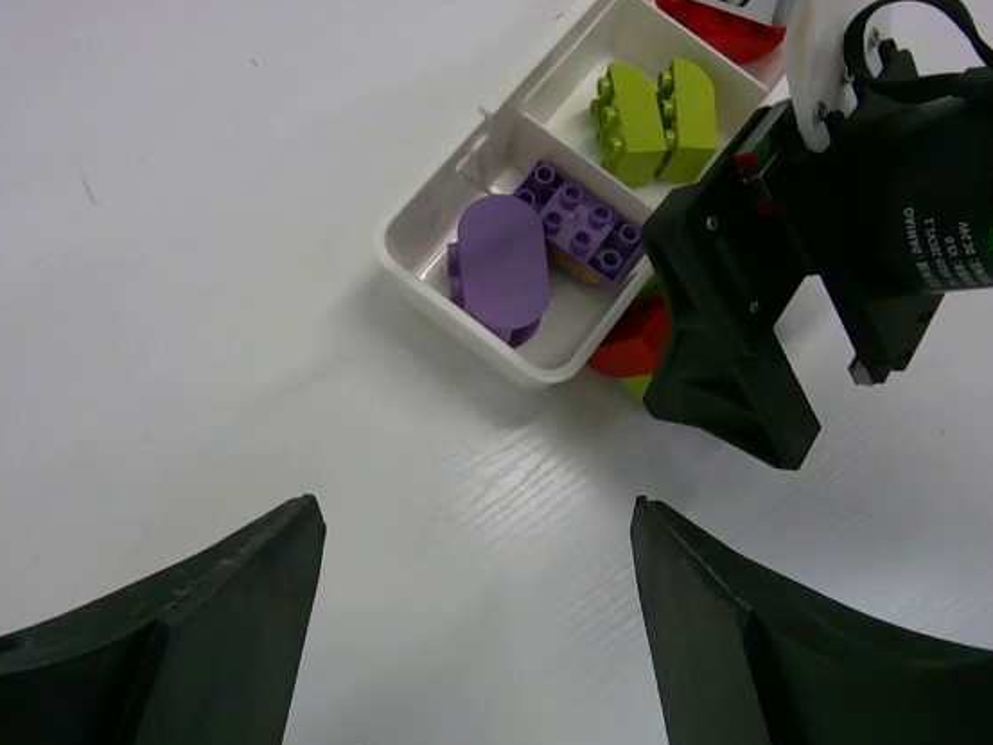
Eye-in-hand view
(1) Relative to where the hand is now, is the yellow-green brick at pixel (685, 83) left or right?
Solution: Looks like right.
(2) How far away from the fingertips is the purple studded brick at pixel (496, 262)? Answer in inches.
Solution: 7.1 in.
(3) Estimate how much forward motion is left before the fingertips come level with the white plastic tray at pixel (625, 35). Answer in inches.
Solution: Something like 11.5 in.
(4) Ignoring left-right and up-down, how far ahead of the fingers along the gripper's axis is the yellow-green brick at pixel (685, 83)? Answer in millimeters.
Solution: Roughly 253 mm ahead of the tips.
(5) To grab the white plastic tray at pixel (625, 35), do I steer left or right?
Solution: I'm going with right.
